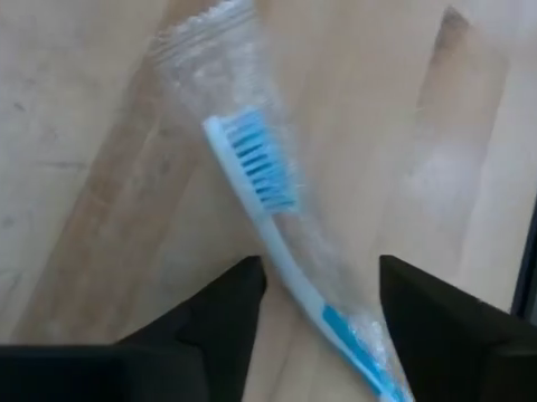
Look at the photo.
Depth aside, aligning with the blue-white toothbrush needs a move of 0.019 meters to the left and 0.031 meters up.
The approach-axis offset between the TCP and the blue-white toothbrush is 0.007 meters.
